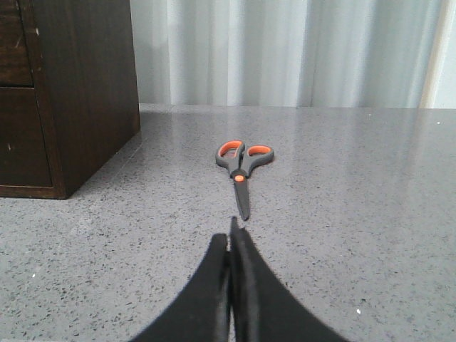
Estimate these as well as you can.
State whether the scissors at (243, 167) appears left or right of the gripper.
right

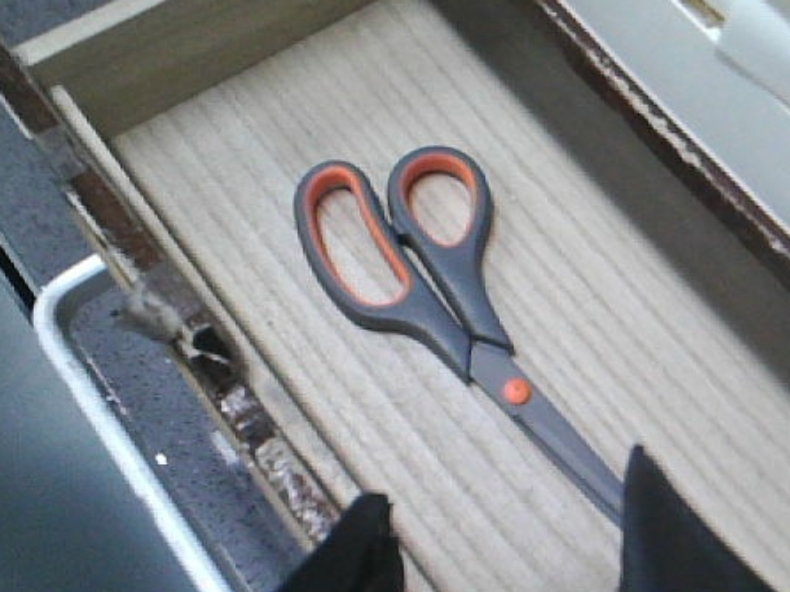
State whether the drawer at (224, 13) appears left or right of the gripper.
left

